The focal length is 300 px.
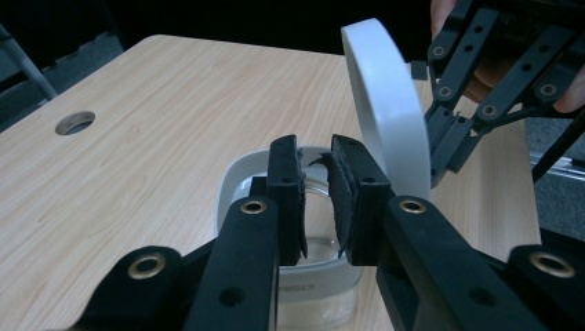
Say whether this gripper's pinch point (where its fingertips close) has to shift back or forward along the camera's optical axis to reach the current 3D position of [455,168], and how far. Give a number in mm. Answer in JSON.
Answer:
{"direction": "forward", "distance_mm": 35}

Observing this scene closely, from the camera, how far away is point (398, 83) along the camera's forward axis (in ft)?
0.398

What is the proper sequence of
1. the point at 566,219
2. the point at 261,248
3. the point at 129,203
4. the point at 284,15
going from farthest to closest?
the point at 566,219, the point at 284,15, the point at 129,203, the point at 261,248

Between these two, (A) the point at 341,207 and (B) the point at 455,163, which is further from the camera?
(B) the point at 455,163

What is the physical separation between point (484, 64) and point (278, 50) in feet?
1.152

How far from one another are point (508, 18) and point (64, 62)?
2232 millimetres

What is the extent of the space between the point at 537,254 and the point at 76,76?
6.854ft

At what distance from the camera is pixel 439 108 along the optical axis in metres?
0.156

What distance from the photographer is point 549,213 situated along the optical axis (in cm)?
89.1

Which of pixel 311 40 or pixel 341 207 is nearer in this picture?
pixel 341 207

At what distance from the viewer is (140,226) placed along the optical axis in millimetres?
270

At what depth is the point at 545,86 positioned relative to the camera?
0.134m

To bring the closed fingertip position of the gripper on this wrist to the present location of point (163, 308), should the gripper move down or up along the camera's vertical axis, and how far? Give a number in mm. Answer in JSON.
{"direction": "down", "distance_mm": 18}

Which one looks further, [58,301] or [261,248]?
[58,301]

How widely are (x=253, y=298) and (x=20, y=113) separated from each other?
1.941m

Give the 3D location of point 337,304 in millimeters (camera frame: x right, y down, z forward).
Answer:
(33, 98, 209)

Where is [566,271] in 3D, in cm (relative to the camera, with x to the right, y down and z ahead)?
(5.3, 2.0, 5.7)

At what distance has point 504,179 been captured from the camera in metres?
0.276

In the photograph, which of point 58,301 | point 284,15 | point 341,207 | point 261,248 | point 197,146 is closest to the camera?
point 261,248

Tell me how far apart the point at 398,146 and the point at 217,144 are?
0.251 meters

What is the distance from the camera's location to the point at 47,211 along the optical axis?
0.290m

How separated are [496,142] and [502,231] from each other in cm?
11.1

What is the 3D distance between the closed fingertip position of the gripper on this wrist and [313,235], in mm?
147

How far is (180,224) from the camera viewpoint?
26.9 cm

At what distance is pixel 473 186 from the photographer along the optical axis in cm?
27.4

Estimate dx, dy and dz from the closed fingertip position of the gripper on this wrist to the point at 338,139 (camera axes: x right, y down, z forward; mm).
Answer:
(8, -16, 3)

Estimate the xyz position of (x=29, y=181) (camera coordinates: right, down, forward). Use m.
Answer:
(-0.283, 0.018, 0.320)
